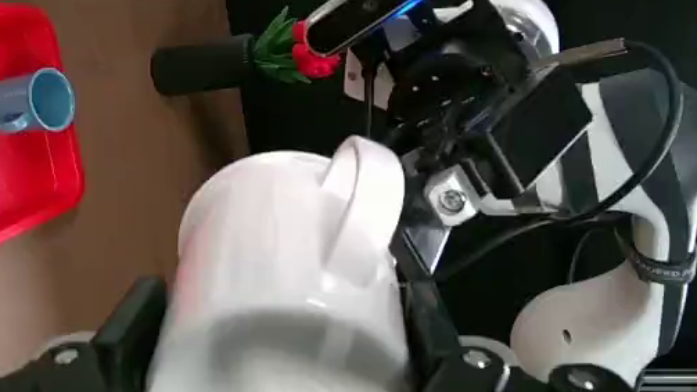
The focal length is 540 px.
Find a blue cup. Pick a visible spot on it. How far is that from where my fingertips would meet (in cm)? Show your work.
Where the fingertips would meet: at (288, 295), depth: about 15.6 cm
Blue cup: at (35, 100), depth: about 64.1 cm
Ahead = object depth - fingertip depth = 64.1 - 15.6 = 48.5 cm
Right of the fingertips: about -32.9 cm
Down from the fingertips: about -7.6 cm
Distance = sqrt(ahead^2 + right^2 + down^2) = sqrt(48.5^2 + (-32.9)^2 + (-7.6)^2) = 59.1 cm
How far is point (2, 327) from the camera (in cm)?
60.7
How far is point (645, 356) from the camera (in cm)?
46.5
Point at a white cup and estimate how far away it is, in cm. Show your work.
Position in the image: (281, 352)
Opposite edges: (172, 291), (396, 291)
Span in pixels = 396 - 172 = 224 px
Real span: about 5.5 cm
Distance from the camera = focal length * real span / span in pixels = 540 * 5.5 / 224 = 13.3 cm
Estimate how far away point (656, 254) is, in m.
0.404
